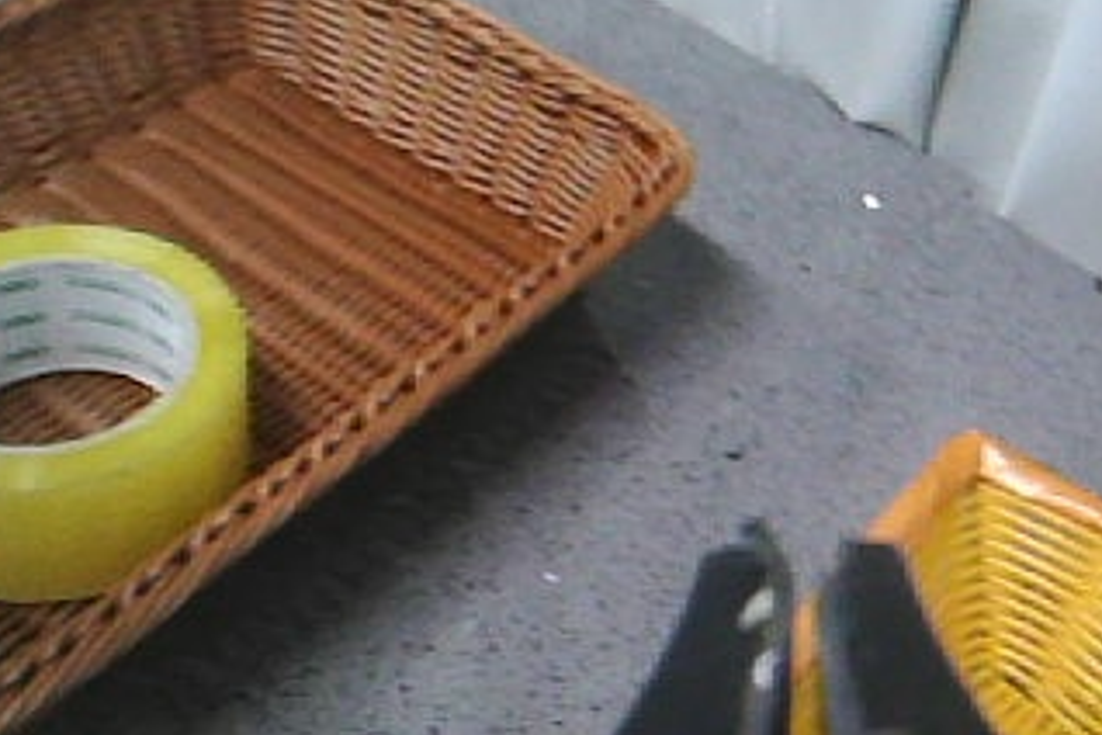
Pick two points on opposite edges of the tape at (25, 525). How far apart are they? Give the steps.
True size ≈ 11.7 cm
Edges: (43, 227), (43, 598)
Apparent size = 598 − 227 = 371 px
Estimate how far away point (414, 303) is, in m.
0.605
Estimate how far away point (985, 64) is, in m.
0.716
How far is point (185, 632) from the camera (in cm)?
50.4
